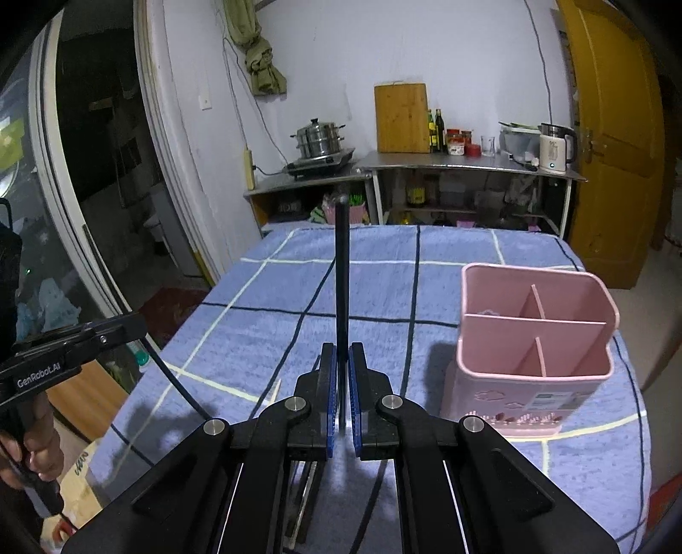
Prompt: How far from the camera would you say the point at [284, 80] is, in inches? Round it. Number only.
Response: 50

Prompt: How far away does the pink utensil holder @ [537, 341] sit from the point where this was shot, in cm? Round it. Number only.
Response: 17

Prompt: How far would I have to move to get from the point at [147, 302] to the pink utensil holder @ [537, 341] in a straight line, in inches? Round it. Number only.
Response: 102

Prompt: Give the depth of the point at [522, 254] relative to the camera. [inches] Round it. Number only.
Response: 16

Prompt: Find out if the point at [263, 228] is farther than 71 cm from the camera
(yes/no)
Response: Yes

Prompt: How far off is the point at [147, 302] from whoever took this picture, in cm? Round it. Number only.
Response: 193

